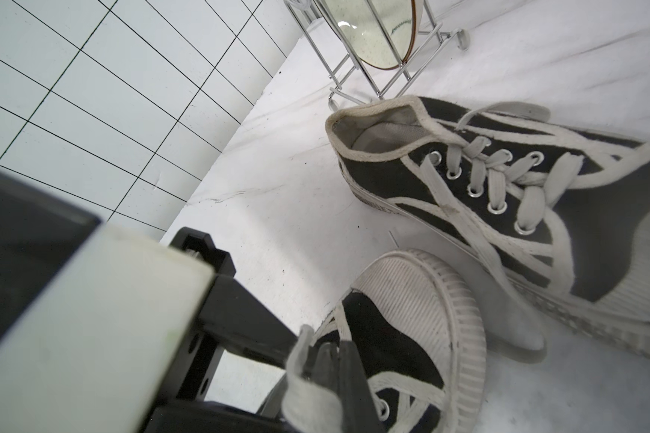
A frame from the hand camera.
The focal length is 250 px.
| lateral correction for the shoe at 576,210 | Right |
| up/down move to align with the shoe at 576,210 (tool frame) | Up by 35 mm |
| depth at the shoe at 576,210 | 121 mm |
